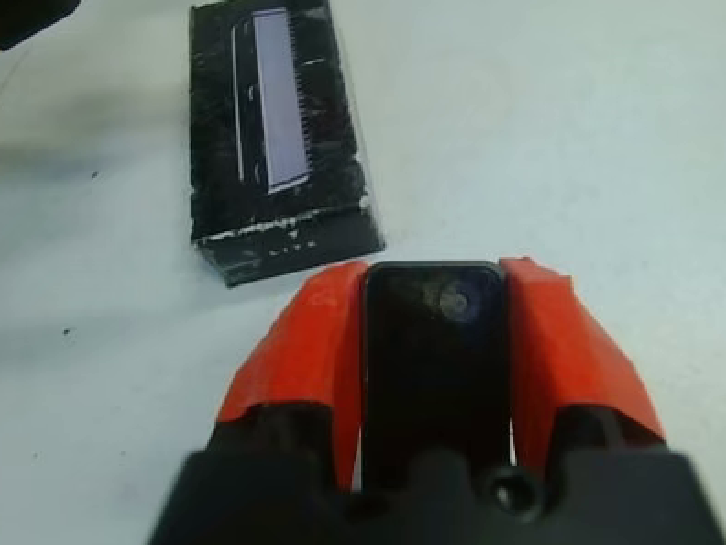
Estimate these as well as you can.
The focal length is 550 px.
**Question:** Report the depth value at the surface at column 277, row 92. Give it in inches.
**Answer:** 7.9 inches.

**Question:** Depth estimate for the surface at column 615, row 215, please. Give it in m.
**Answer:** 0.176 meters.

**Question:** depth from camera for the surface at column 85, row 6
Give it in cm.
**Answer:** 30.1 centimeters.

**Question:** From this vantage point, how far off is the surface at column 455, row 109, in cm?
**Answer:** 21.6 centimeters.

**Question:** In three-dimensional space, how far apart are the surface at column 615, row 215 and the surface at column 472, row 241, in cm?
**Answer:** 4.8 centimeters.

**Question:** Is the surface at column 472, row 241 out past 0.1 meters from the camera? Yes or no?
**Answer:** Yes.

